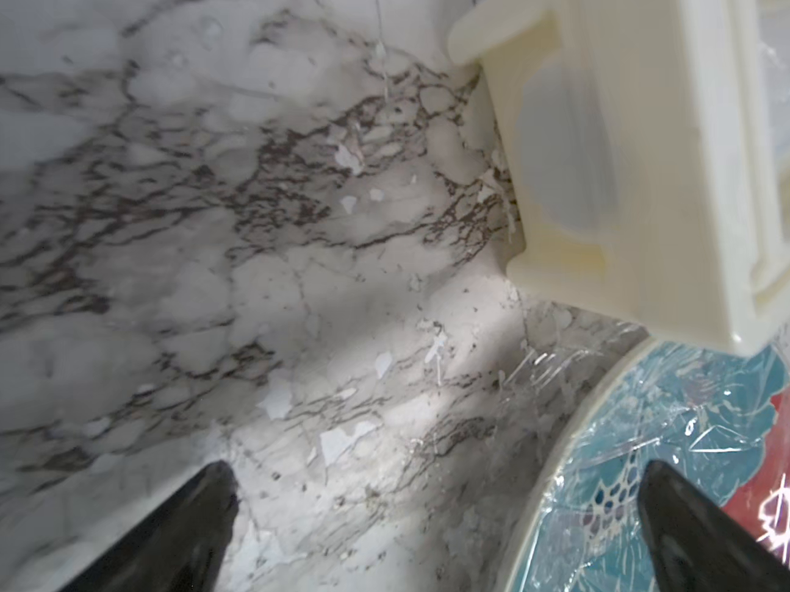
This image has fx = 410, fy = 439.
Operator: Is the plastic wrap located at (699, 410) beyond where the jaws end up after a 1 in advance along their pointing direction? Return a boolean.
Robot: True
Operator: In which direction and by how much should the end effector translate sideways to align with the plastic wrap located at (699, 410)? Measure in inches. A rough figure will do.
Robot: Right by 5 in.
